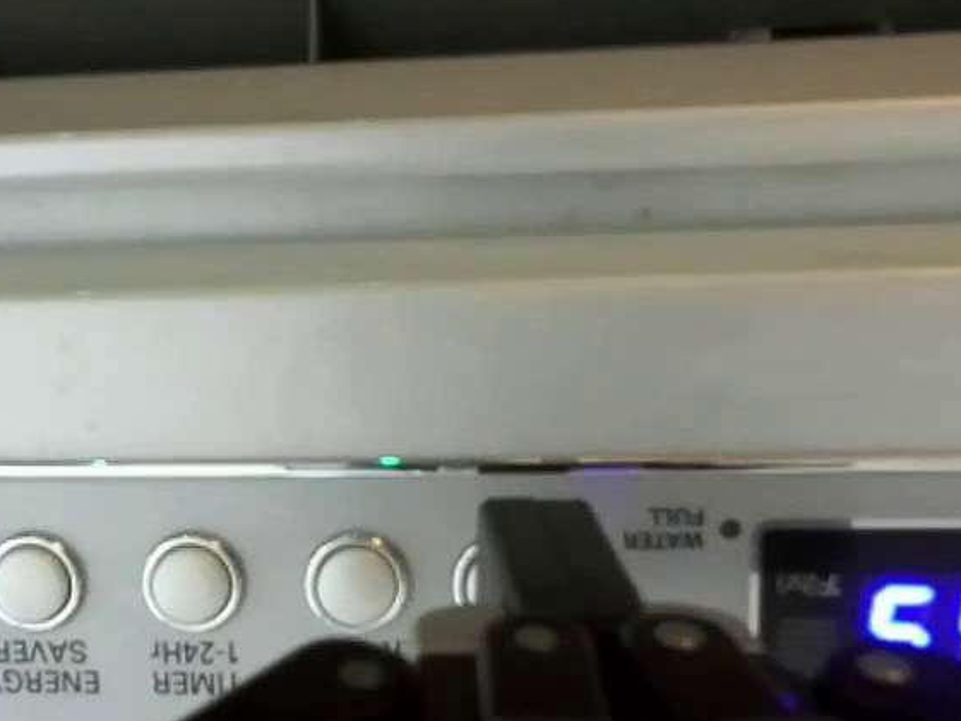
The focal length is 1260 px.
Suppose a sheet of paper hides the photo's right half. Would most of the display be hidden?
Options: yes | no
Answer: yes
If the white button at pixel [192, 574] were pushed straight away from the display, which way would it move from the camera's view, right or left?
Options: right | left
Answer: left
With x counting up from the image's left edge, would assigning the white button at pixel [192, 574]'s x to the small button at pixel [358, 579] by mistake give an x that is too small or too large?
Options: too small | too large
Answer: too small
